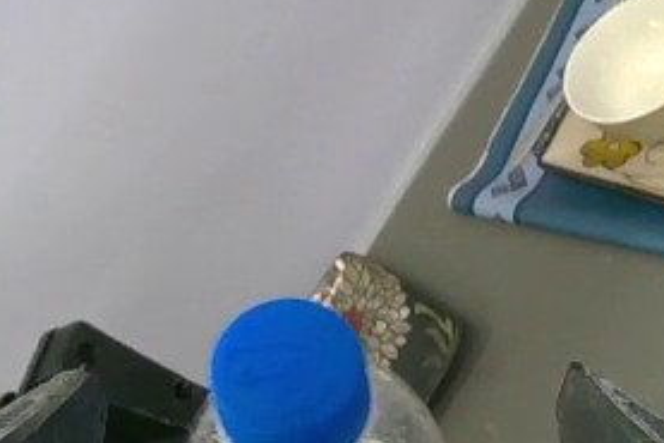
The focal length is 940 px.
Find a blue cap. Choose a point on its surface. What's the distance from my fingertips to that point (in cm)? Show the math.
Where the fingertips would meet: at (330, 389), depth ≈ 14.9 cm
Blue cap: at (288, 362), depth ≈ 17.2 cm
Forward = object depth - fingertip depth = 17.2 - 14.9 = 2.3 cm
Right of the fingertips ≈ -0.8 cm
Down from the fingertips ≈ -0.2 cm
Straight-line distance = sqrt(forward^2 + right^2 + down^2) = sqrt(2.3^2 + (-0.8)^2 + (-0.2)^2) = 2.4 cm
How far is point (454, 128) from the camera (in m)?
0.884
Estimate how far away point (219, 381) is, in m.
0.174
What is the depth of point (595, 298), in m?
0.684
